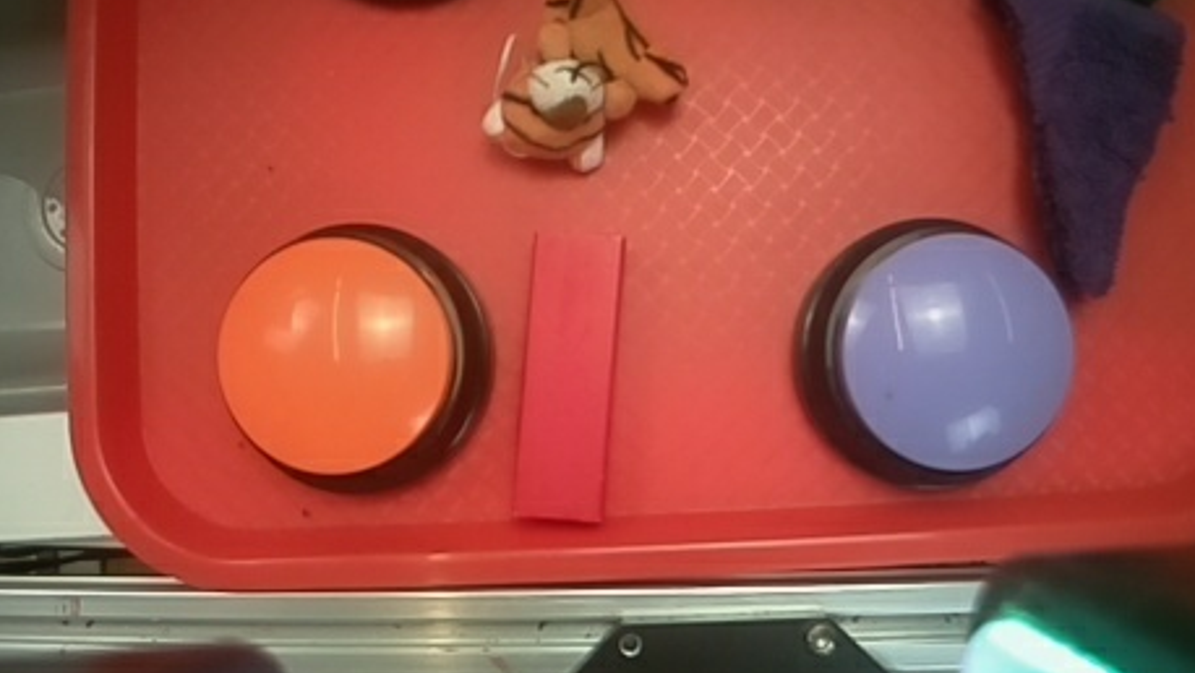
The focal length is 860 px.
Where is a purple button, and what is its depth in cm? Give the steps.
Position in the image: (951, 343)
Edges: (802, 353), (1073, 353)
Size in the image = 1073 - 802 = 271 px
True size ~ 8.2 cm
Distance = focal length * true size / size in the image = 860 * 8.2 / 271 = 26.0 cm
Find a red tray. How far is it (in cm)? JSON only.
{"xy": [144, 504], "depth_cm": 28.0}
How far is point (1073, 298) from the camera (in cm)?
29.2
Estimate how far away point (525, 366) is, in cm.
28.1
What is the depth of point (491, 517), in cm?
28.7
